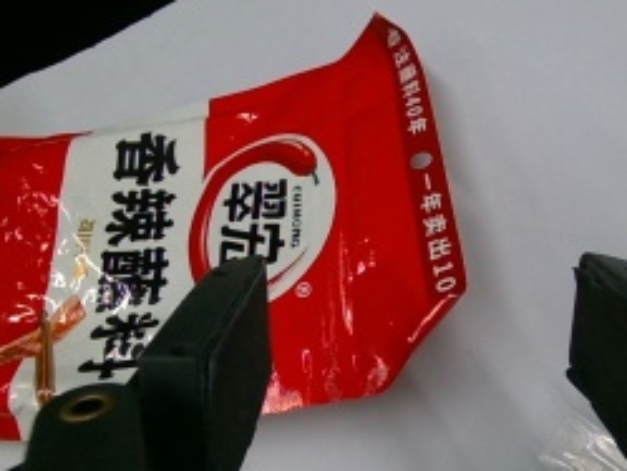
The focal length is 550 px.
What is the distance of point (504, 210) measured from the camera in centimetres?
19.8

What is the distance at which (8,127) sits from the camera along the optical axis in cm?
30.1

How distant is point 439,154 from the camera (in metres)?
0.188

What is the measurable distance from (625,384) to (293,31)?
250 millimetres

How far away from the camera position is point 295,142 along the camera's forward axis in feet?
0.751

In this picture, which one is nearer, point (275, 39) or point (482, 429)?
point (482, 429)

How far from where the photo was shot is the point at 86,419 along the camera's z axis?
0.213 ft

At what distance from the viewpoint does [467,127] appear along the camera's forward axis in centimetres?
22.3

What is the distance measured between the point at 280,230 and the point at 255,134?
6.0cm

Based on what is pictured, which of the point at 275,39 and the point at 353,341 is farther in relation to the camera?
the point at 275,39

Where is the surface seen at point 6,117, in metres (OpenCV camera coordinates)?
(-0.159, -0.061, 0.306)

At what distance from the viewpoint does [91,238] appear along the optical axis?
0.230 meters

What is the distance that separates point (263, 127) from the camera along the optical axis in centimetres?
24.5

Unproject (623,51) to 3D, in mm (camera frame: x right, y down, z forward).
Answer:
(132, -79, 222)

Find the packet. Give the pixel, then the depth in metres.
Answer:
[157,268], 0.218 metres

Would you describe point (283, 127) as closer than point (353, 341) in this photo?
No

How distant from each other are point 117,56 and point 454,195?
0.206 metres

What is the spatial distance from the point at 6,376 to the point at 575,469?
0.614ft
